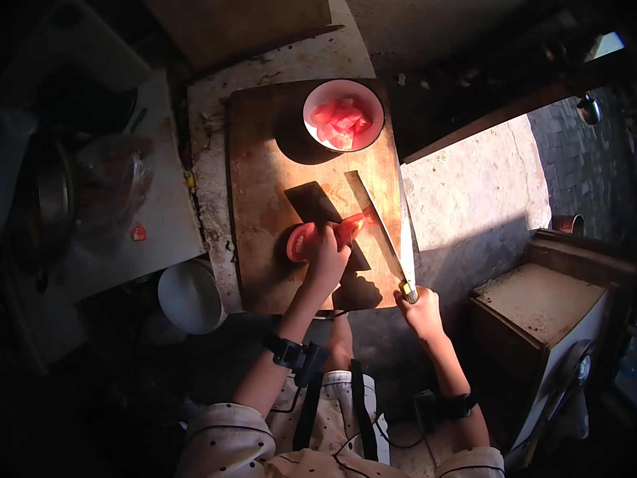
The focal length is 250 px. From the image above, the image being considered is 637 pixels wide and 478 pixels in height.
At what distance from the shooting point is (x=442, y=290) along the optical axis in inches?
53.33

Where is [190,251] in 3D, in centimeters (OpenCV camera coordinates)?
(-25.9, 2.5, 44.7)

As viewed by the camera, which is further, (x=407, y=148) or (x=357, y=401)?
(x=407, y=148)

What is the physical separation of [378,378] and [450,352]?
1370 millimetres

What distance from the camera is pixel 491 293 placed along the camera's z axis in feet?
3.835

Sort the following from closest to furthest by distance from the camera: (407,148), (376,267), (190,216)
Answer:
1. (190,216)
2. (376,267)
3. (407,148)

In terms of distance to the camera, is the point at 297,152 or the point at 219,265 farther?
the point at 219,265

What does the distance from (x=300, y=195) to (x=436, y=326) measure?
0.334m

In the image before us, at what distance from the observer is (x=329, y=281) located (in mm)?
371

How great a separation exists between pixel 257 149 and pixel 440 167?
115.7 centimetres

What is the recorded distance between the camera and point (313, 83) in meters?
0.428

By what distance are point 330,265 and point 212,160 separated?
340 millimetres

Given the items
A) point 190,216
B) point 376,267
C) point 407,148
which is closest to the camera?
point 190,216

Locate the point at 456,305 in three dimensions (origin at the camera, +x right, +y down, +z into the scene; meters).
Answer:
(0.898, 0.421, 1.361)

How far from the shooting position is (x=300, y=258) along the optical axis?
0.439 m

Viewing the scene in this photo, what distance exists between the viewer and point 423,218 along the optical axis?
4.210ft

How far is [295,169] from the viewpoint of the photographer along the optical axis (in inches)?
17.93

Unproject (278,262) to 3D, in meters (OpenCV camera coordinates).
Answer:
(-0.079, 0.046, 0.480)

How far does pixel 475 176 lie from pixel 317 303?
139.3 cm

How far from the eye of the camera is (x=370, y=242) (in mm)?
483

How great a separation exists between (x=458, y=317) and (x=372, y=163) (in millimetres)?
1359

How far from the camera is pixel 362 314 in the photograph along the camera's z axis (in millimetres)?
1387

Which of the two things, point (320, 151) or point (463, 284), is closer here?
point (320, 151)
